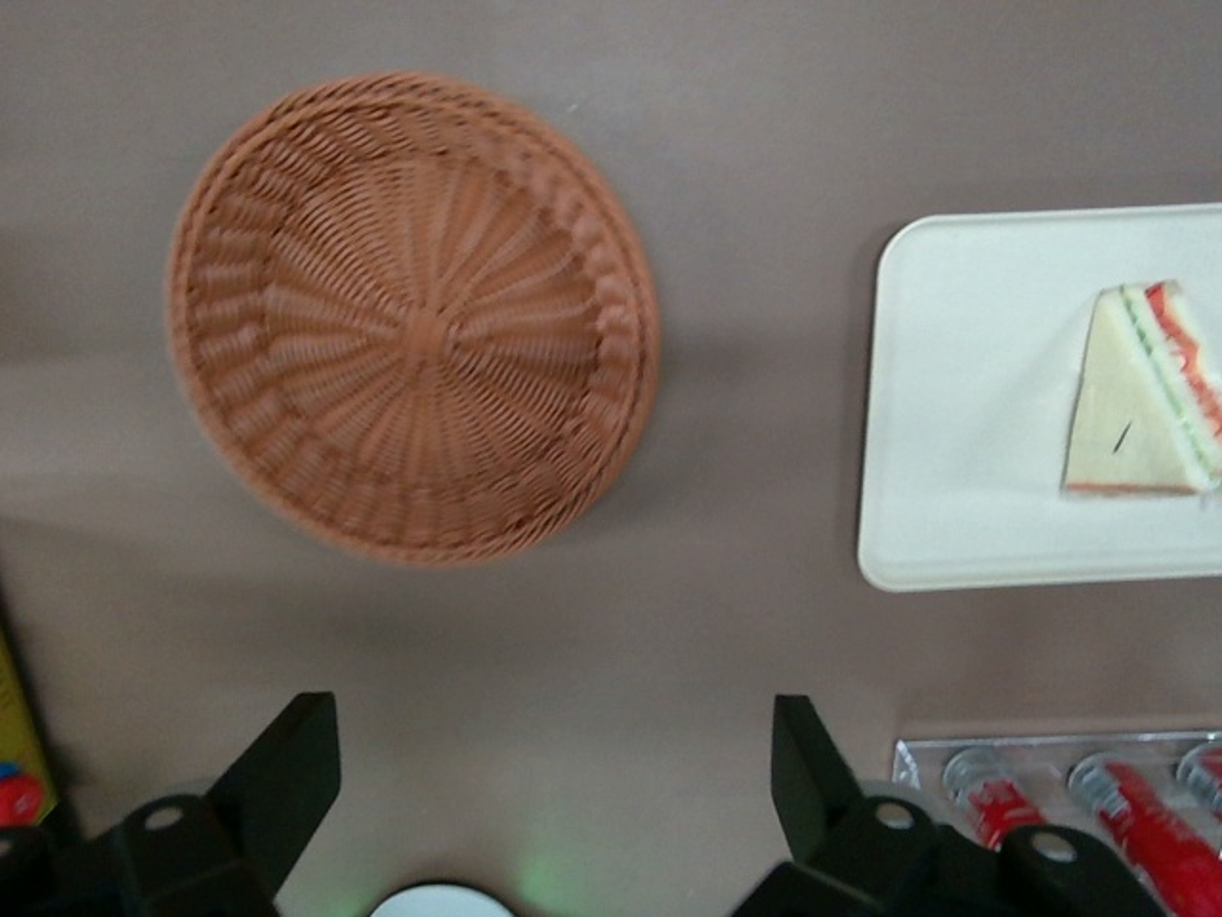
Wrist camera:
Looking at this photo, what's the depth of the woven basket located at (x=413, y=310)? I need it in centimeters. about 48 centimeters
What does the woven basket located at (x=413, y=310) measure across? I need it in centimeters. about 29 centimeters
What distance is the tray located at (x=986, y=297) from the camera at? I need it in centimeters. about 49 centimeters
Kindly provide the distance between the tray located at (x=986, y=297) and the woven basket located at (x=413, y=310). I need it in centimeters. about 38 centimeters
